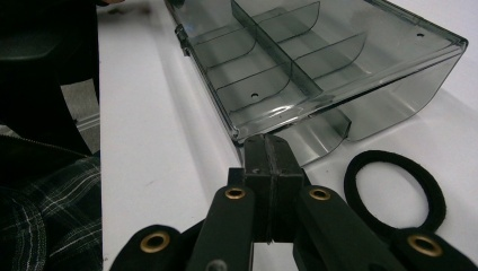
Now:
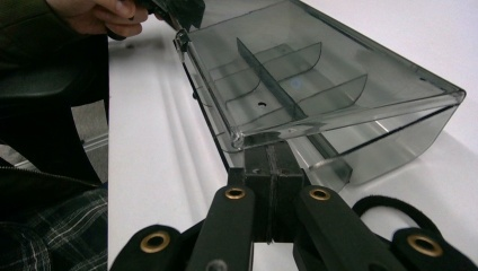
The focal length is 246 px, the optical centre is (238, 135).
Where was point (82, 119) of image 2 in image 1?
[74, 98]
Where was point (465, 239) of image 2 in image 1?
[459, 190]
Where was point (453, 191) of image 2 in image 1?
[450, 145]
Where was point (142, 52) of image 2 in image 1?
[132, 18]
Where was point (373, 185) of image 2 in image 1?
[371, 141]
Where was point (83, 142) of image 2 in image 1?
[76, 122]
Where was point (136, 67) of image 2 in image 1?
[126, 32]
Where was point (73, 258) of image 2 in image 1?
[70, 223]
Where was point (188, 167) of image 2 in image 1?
[182, 129]
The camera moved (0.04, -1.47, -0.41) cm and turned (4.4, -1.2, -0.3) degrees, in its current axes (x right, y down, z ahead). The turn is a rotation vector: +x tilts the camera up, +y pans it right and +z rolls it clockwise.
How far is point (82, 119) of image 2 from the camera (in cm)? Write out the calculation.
In image 1: (74, 98)
Lens distortion: small
With the camera's turn undone = (74, 98) rotated by (-4.4, 1.2, 0.3) degrees = (83, 117)
Shift in y = 117 − 119 = -2 px, too small to triangulate
Depth by eye ≈ 137.3 cm
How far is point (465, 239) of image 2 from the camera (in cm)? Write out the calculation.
In image 1: (459, 190)
Lens distortion: small
With the camera's turn undone = (459, 190) rotated by (-4.4, 1.2, 0.3) degrees = (473, 213)
Shift in y = 213 − 239 = -26 px
Pixels from centre = 213 − 135 = 78 px
Depth = (focal length × move down − pixels from centre × move ahead) / shift = (246 × (-1.47) − 78 × (-0.41)) / (-26) = (-361.62 − (-31.98)) / (-26) = -329.64 / (-26) = 12.7 cm
